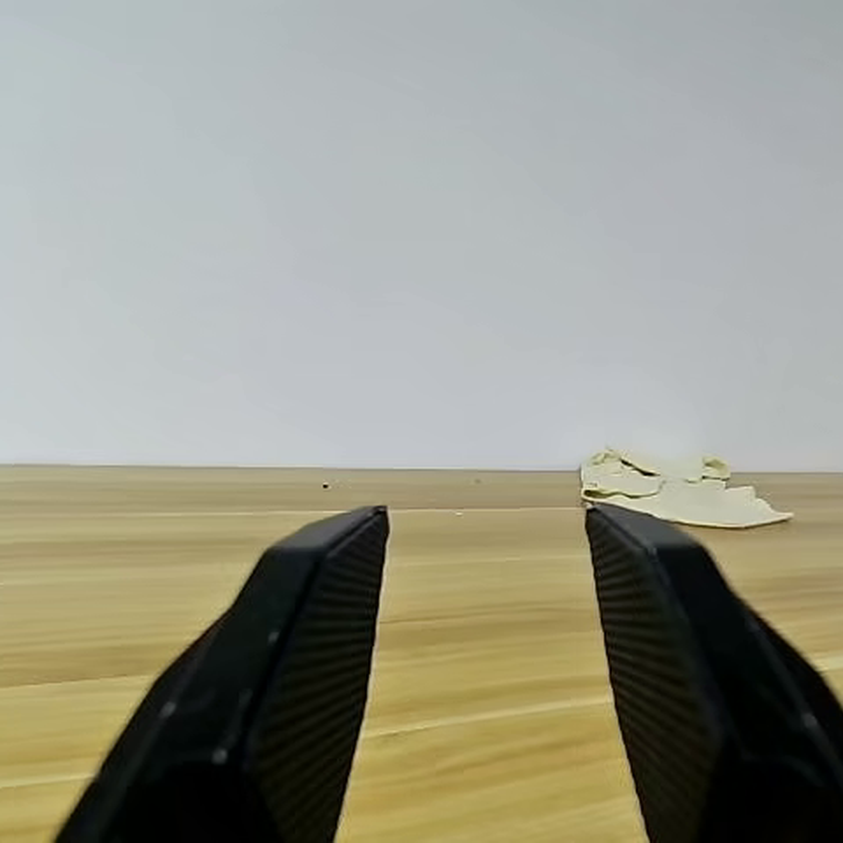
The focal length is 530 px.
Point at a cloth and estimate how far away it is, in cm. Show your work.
Pixel: (671, 490)
Endpoints: (582, 481), (755, 495)
Apparent size = √((755 - 582)² + (495 - 481)²) = 174 px
Physical size ≈ 20.9 cm
Distance from the camera = focal length · physical size / apparent size = 530 · 20.9 / 174 = 63.7 cm
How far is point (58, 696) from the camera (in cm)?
23.5
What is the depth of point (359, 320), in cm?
59.9
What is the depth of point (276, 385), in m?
0.592
